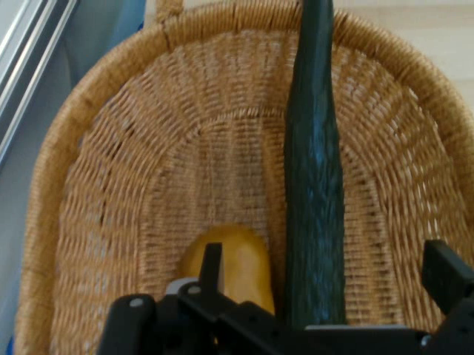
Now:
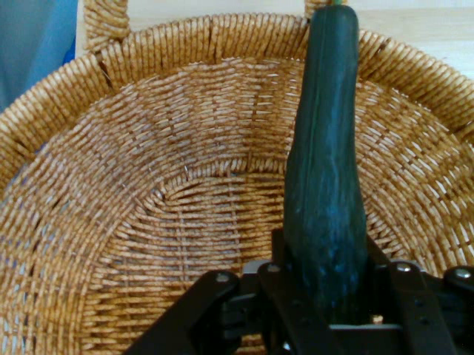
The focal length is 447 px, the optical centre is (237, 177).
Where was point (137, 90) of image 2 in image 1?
[185, 51]
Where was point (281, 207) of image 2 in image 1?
[281, 139]
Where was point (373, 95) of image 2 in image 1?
[344, 56]
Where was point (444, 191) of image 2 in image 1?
[396, 126]
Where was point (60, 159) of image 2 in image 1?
[133, 96]
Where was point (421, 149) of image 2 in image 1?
[379, 96]
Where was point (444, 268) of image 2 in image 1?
[395, 181]
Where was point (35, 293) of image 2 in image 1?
[111, 187]
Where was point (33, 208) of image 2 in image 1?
[114, 127]
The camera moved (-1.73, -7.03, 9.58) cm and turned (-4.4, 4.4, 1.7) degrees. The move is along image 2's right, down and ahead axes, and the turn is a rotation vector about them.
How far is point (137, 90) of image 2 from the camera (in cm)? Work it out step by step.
Same point in image 1: (185, 51)
Lens distortion: small
Corrected for the turn = (185, 51) rotated by (4.4, -4.4, -1.7) degrees = (144, 13)
Shift in y = 13 − 90 = -77 px
Pixels from centre = 13 − 177 = -164 px
Depth = (focal length × move down − pixels from centre × move ahead) / shift = (447 × (-7.03) − (-164) × 9.58) / (-77) = (-3142.41 − (-1571.12)) / (-77) = -1571.29 / (-77) = 20.4 cm
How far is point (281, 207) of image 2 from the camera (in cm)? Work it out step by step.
Same point in image 1: (281, 139)
Lens distortion: small
Corrected for the turn = (281, 139) rotated by (4.4, -4.4, -1.7) degrees = (245, 104)
Shift in y = 104 − 207 = -103 px
Pixels from centre = 104 − 177 = -73 px
Depth = (focal length × move down − pixels from centre × move ahead) / shift = (447 × (-7.03) − (-73) × 9.58) / (-103) = (-3142.41 − (-699.34)) / (-103) = -2443.07 / (-103) = 23.7 cm
